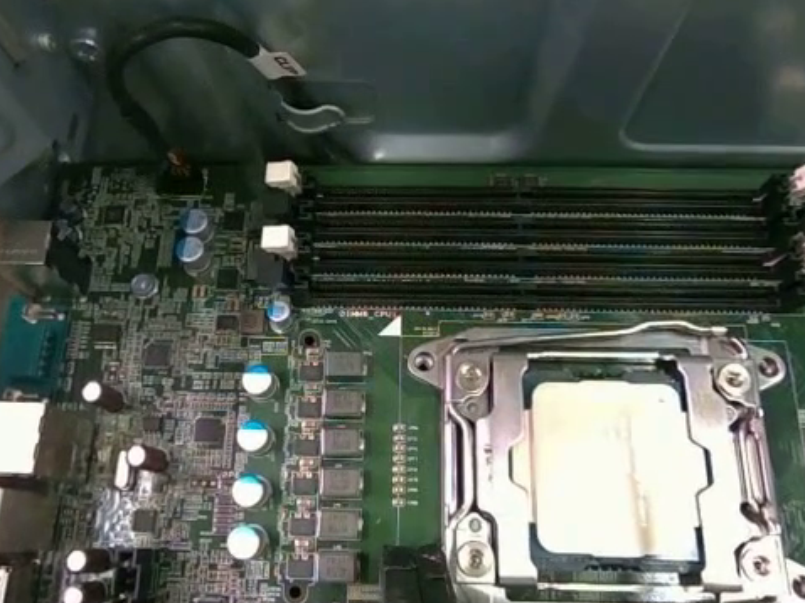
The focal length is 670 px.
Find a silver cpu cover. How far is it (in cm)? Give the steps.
Position in the image: (608, 494)
Endpoints: (444, 483), (771, 471)
Span in the image = √((771 − 444)² + (483 − 471)²) = 327 px
Physical span ≈ 8.3 cm
Depth = focal length × physical span / span in the image = 670 × 8.3 / 327 = 17.0 cm
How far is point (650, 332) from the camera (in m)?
0.183
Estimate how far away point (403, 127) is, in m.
0.195
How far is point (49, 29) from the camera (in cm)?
14.8
